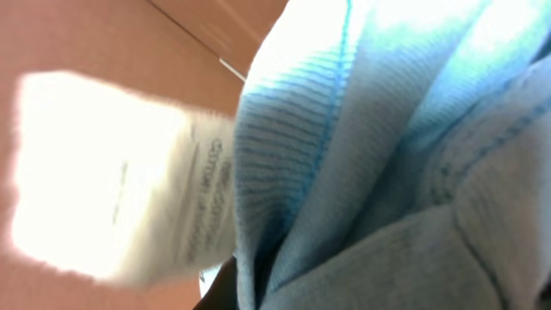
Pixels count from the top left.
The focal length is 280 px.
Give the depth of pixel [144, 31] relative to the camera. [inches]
The depth is 14.5 inches.
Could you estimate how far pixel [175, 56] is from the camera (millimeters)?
About 404 millimeters from the camera.
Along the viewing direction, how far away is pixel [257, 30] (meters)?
Maybe 0.366 meters.
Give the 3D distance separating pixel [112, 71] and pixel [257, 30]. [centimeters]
I get 18.8 centimeters.
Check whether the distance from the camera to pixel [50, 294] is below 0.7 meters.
yep
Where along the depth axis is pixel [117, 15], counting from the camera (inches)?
About 13.5 inches from the camera.
